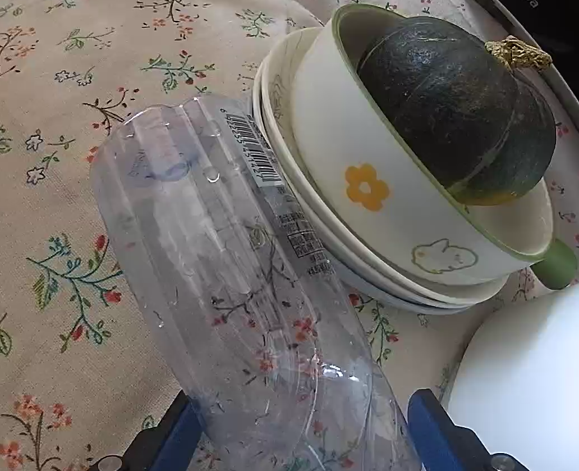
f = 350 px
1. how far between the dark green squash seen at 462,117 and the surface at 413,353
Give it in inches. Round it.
4in.
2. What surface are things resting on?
A beige floral tablecloth
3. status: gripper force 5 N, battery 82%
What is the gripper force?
The gripper force is 5 N.
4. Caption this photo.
Clear plastic bottle beside a squash in a bowl
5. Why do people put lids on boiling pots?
A lid traps heat, so the water boils faster and uses less energy.
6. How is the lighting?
Soft and fairly even
